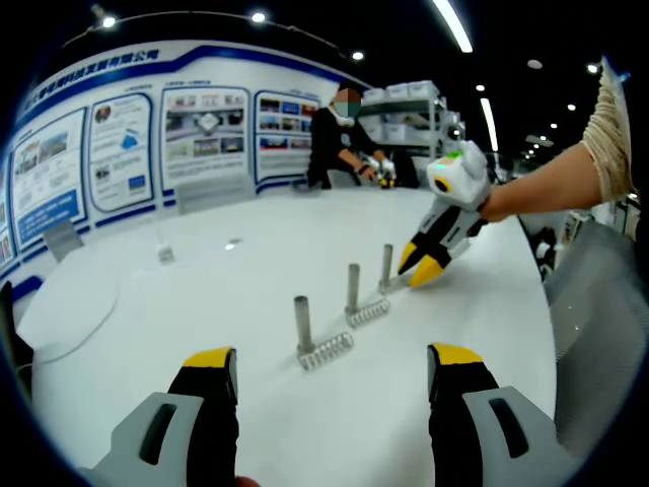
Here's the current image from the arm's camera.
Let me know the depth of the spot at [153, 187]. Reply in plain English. It's 1.398 m away.
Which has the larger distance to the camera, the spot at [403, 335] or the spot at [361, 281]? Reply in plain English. I think the spot at [361, 281].
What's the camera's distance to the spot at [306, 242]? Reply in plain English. The spot at [306, 242] sits about 0.455 m away.
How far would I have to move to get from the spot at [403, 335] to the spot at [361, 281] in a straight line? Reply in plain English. It comes to 0.116 m.
